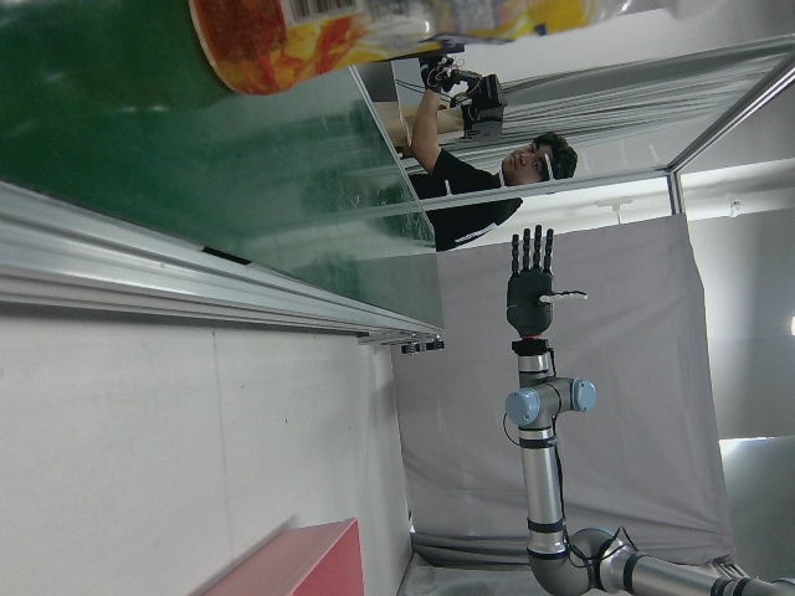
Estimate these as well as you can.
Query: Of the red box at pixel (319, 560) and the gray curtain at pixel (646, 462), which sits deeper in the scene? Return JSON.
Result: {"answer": "gray curtain"}
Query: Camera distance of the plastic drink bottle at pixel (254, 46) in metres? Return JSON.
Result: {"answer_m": 0.243}
